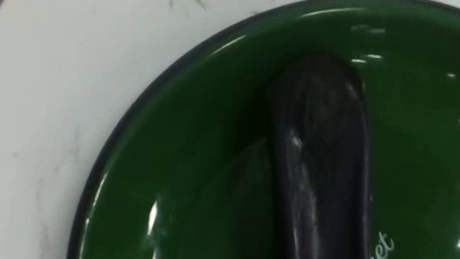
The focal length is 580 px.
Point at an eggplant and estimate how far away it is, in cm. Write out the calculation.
Position in the image: (323, 230)
Edge pixels: (283, 235), (367, 228)
Size in pixels = sqrt((367 - 283)**2 + (235 - 228)**2) = 84 px
Physical size ~ 3.1 cm
Depth = focal length * physical size / size in pixels = 580 * 3.1 / 84 = 21.4 cm
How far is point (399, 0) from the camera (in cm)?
23.9
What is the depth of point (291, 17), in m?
0.238
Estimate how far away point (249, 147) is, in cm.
25.0
